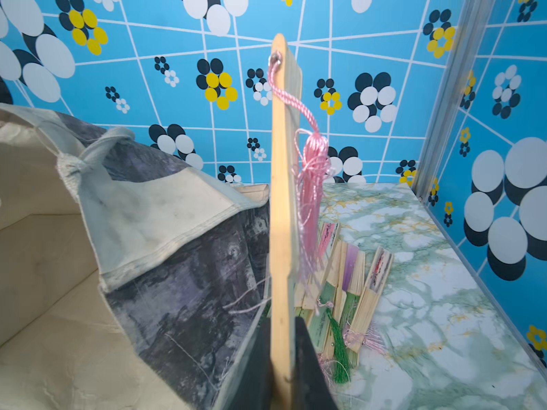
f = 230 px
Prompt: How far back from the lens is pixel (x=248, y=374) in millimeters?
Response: Depth: 65 mm.

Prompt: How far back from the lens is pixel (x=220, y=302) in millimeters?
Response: Depth: 265 mm.

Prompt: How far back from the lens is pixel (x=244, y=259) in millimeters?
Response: Depth: 305 mm.

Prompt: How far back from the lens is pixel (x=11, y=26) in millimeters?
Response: Depth: 535 mm.

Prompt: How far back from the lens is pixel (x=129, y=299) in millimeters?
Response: Depth: 188 mm.

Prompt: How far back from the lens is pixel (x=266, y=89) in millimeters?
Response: Depth: 587 mm.

